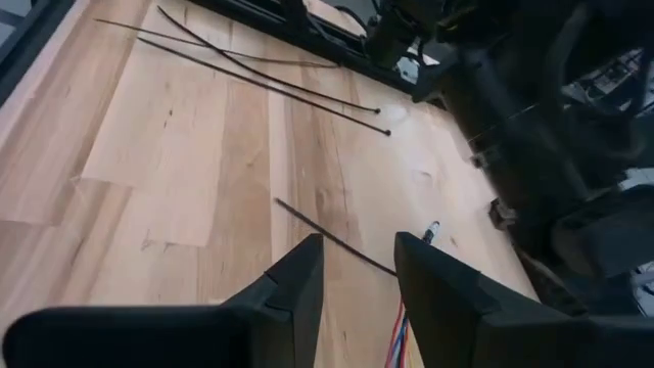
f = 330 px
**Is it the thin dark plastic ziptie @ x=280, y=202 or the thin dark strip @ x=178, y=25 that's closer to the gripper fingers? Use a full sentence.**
Between the thin dark strip @ x=178, y=25 and the thin dark plastic ziptie @ x=280, y=202, the end-of-arm tool is nearest to the thin dark plastic ziptie.

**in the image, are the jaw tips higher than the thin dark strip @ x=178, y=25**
No.

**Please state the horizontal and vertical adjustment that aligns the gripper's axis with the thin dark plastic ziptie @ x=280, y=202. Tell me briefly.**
Shift 2.1 inches to the left and 2.2 inches down.

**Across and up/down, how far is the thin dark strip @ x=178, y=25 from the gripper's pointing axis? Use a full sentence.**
It's 6.8 inches to the left and 3.7 inches up in the gripper's frame.

